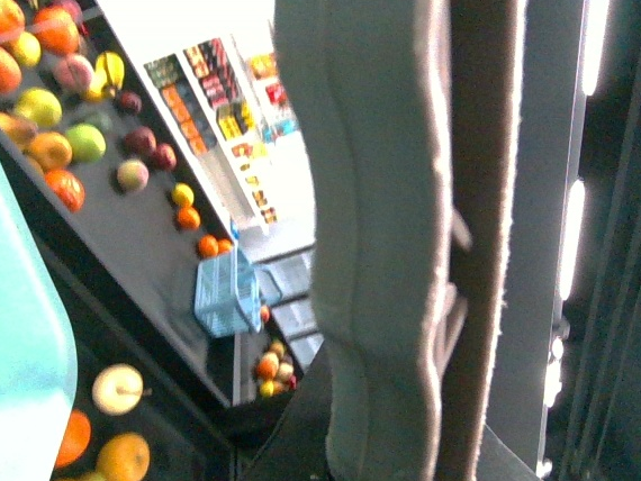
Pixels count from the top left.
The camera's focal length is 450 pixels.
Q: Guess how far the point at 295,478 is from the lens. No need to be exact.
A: 6 cm.
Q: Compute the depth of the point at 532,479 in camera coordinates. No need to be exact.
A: 6 cm.
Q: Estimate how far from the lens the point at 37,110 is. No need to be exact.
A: 83 cm.
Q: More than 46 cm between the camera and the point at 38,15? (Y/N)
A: Y.
